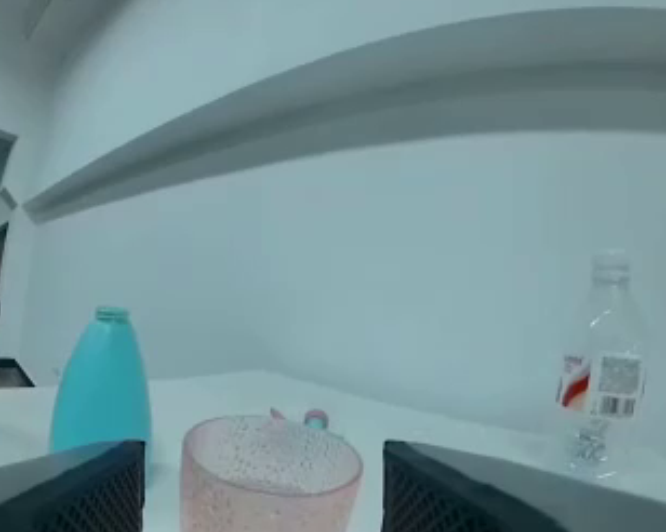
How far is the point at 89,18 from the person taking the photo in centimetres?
208.1

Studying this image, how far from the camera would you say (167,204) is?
1.14m

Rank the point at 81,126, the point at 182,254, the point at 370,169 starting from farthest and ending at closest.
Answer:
the point at 81,126 → the point at 182,254 → the point at 370,169

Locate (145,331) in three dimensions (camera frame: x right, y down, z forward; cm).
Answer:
(-69.9, 24.9, 108.0)

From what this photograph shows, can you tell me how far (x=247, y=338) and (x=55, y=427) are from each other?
0.69 m

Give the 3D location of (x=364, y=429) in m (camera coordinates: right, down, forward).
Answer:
(0.051, 0.230, 0.441)

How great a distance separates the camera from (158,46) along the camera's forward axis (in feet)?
3.81

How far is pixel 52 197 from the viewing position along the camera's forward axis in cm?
182.3

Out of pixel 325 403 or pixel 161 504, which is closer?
pixel 161 504

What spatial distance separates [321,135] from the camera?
855 millimetres

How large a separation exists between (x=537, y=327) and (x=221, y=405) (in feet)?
1.84

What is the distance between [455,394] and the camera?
1.986 ft

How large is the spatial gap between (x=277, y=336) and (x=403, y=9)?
81.0 cm

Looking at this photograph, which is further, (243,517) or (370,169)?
(370,169)

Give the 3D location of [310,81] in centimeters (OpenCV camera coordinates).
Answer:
(-4.2, -46.5, 77.3)

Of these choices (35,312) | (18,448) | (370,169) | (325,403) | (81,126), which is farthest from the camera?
(35,312)

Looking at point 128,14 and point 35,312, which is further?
point 35,312

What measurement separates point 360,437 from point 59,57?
4.32 m

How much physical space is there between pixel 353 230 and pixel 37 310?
8.263 ft

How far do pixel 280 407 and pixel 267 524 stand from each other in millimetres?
415

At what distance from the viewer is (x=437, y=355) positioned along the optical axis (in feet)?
2.08

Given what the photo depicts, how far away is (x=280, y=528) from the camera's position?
0.305 ft

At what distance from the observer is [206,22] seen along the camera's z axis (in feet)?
3.27
